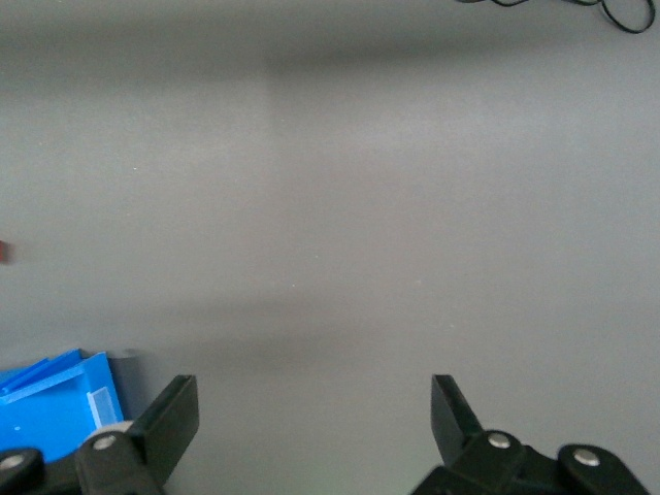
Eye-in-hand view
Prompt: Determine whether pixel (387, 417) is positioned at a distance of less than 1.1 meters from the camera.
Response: Yes

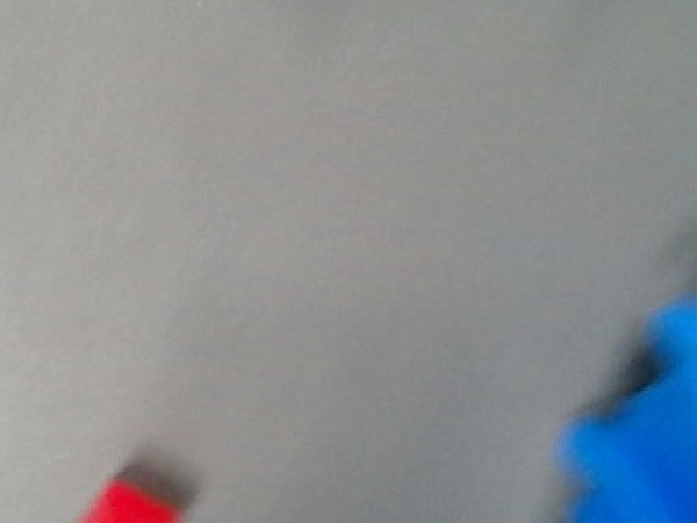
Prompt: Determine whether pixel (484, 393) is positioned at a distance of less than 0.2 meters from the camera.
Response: No

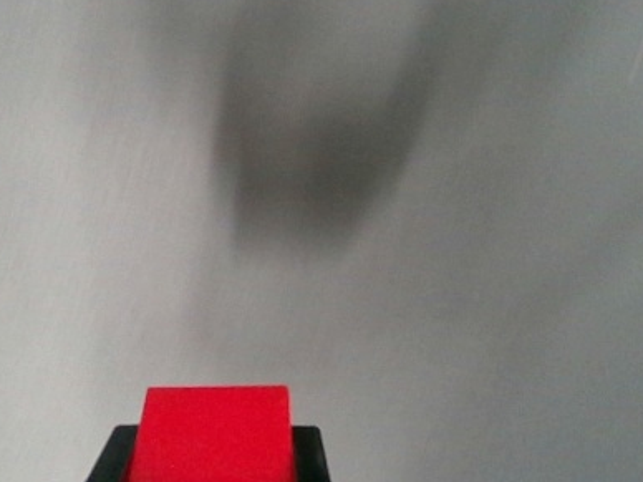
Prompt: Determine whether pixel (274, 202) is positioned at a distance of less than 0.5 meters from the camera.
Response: Yes

